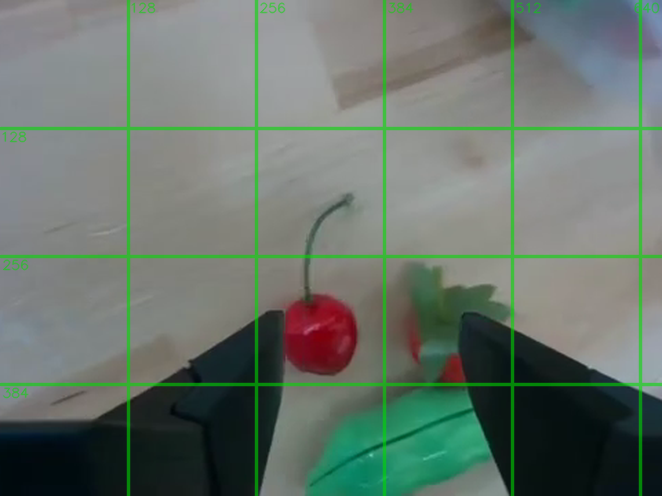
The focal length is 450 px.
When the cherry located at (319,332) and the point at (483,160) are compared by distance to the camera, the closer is the cherry located at (319,332).
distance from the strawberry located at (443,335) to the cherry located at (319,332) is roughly 42 millimetres
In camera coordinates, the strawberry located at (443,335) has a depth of 147 millimetres.
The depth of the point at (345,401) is 166 millimetres.
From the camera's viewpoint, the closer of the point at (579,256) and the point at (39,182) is the point at (39,182).
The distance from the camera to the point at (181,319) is 141 millimetres.
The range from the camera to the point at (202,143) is 135 millimetres.
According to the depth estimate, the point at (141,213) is 133 millimetres from the camera.
